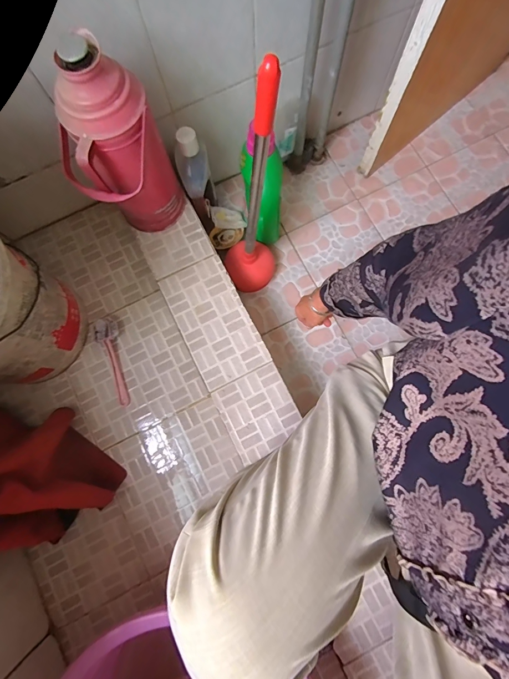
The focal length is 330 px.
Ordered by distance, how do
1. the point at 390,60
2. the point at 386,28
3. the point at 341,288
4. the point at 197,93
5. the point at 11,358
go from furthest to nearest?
the point at 390,60, the point at 386,28, the point at 197,93, the point at 11,358, the point at 341,288

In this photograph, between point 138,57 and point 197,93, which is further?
point 197,93

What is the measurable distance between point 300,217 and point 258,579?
3.000 feet

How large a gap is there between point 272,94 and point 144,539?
33.77 inches

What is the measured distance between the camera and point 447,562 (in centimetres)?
24.6

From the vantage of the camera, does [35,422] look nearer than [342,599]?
No

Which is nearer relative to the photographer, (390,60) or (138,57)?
(138,57)

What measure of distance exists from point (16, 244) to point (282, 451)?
85.0cm

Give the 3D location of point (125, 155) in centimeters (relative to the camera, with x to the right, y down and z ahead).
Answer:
(-22.8, -32.5, 57.3)

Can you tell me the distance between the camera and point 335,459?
1.086ft

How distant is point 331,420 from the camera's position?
1.218 ft

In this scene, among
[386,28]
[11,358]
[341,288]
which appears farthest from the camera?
[386,28]

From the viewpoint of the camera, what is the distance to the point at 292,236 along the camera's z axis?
96.8 centimetres

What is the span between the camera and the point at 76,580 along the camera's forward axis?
68.4 centimetres

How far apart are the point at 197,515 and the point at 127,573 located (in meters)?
0.540

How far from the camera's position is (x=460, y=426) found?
23.4 cm

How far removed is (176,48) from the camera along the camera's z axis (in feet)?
2.021

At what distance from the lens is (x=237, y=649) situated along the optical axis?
237mm

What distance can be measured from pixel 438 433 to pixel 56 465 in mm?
691

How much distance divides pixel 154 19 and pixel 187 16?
0.059 metres

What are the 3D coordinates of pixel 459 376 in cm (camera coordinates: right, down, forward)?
(14.6, 2.7, 23.1)

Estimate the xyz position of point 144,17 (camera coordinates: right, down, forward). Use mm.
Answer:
(-186, -548, 554)

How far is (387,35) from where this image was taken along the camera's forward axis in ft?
2.661
